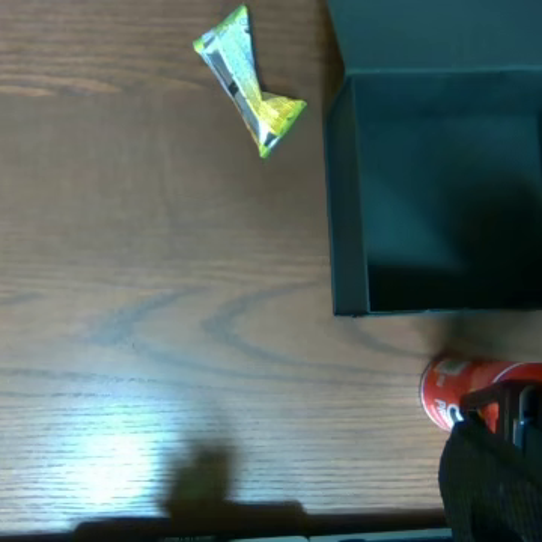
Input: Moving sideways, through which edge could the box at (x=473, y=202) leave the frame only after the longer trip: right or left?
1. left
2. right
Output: 1
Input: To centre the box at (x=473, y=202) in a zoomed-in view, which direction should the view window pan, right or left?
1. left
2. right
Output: 2
